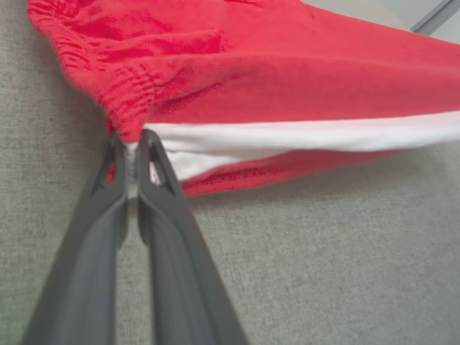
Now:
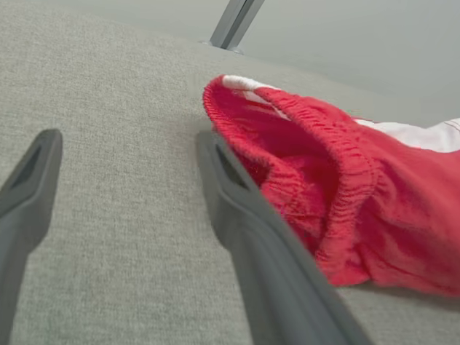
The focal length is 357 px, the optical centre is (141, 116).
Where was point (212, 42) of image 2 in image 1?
out of view
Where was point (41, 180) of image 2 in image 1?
moved
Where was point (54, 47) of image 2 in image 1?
out of view
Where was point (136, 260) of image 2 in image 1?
out of view
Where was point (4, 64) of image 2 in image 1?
out of view
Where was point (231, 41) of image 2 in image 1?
out of view
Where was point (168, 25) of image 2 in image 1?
out of view
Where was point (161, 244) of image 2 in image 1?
out of view
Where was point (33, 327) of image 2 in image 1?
out of view
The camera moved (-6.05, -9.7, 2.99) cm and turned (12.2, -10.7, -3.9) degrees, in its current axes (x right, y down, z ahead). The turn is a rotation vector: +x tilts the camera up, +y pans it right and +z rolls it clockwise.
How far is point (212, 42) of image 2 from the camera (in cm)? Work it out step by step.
In image 1: out of view, so can't triangulate
Depth by eye ≈ 70.0 cm
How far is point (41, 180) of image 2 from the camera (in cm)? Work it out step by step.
In image 1: it moved, so can't triangulate
Depth by eye ≈ 8.3 cm
